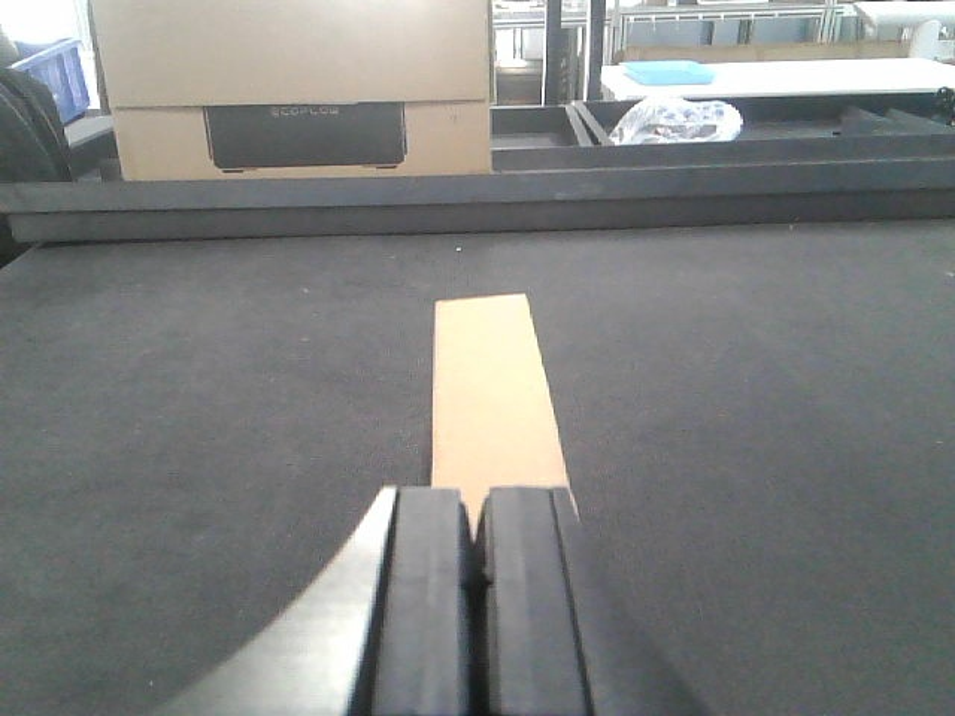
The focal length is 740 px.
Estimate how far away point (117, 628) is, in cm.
41.2
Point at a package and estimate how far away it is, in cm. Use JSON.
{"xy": [490, 396], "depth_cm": 33.8}
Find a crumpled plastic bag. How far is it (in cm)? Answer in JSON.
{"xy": [679, 120], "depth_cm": 160.1}
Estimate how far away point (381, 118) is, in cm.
90.7
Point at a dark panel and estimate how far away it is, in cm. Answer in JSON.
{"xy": [299, 112], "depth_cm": 90.5}
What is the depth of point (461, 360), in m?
0.371
